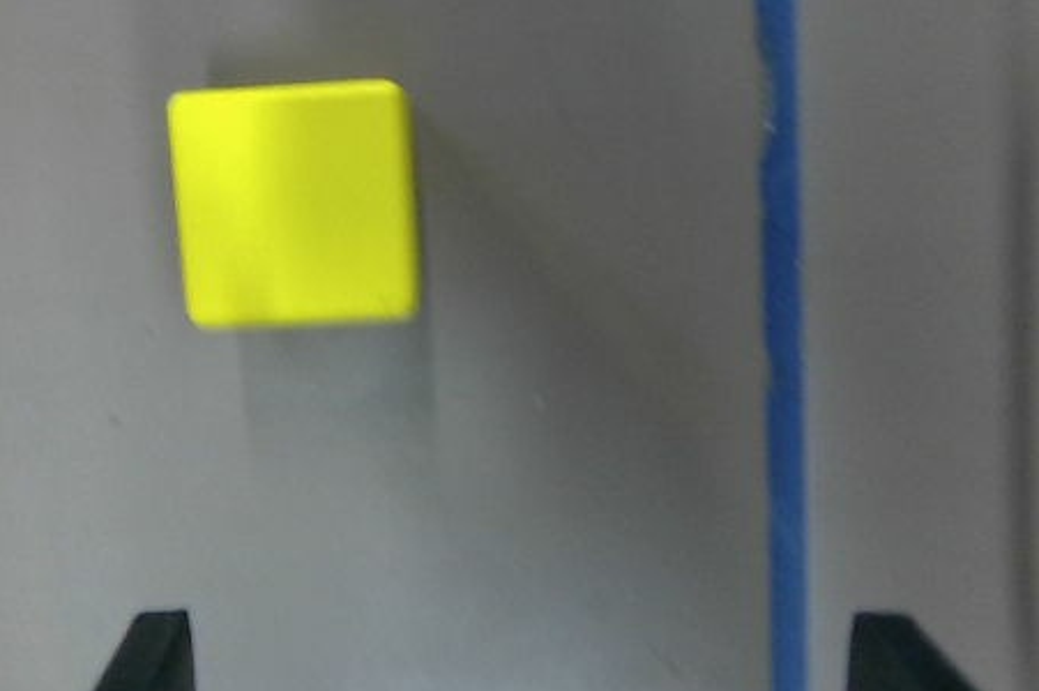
Q: From this photo, how wide is the yellow block?
A: 5.1cm
Q: How far back from the lens is the yellow block?
A: 22.5cm
